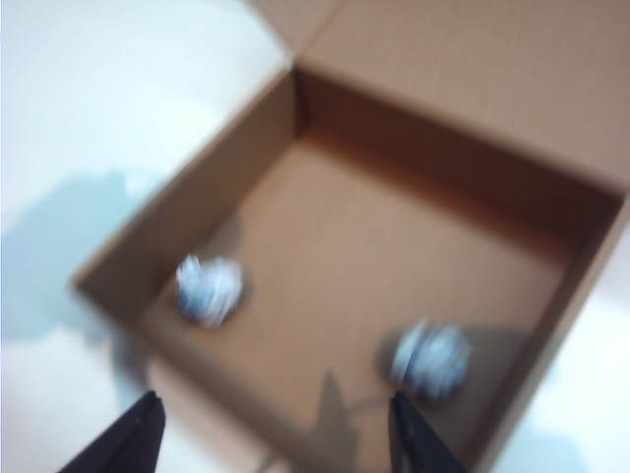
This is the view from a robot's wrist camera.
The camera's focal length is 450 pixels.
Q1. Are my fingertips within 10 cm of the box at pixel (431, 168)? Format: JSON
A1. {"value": false}

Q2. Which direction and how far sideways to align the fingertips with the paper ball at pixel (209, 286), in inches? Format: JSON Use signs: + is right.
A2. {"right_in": -2.3}

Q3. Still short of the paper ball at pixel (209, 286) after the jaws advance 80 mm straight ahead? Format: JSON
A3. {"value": true}

